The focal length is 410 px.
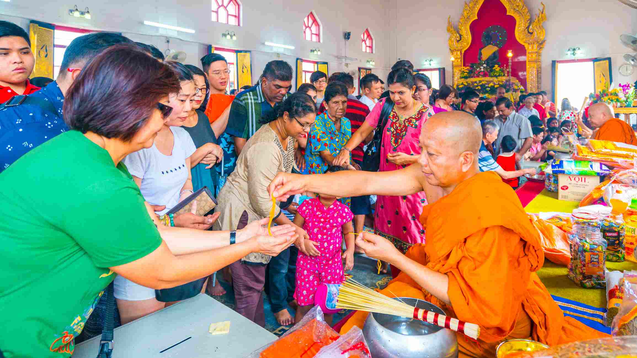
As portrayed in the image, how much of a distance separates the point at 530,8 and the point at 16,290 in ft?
58.3

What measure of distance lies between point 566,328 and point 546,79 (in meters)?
15.8

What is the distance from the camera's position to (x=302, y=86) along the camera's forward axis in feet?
13.5

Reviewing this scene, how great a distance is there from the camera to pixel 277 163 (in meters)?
2.42

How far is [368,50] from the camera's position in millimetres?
17250

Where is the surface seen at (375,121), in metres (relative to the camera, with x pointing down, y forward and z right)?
(-0.46, 3.29, 0.46)

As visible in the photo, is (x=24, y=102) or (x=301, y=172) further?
(x=301, y=172)

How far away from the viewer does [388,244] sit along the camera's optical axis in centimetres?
146

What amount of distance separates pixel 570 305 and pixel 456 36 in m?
16.2

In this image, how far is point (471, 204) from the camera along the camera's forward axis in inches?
56.1

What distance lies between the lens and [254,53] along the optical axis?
12.3m

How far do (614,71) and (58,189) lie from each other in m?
16.7

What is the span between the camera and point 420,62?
57.2 feet

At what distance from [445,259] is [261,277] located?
1.34 meters

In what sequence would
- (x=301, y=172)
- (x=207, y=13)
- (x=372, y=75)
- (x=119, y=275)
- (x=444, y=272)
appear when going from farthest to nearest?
(x=207, y=13)
(x=372, y=75)
(x=301, y=172)
(x=119, y=275)
(x=444, y=272)

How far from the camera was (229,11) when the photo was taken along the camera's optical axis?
39.1ft

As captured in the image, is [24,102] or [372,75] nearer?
[24,102]

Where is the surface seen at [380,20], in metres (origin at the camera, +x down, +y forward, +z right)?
(-6.80, 17.67, 2.65)

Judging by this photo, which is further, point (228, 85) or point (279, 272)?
point (228, 85)

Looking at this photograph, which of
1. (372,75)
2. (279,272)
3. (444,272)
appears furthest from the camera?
(372,75)

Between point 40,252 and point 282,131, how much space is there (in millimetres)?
1821

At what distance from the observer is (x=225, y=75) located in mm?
3836

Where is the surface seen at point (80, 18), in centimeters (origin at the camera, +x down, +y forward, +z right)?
(-335, 860, -498)
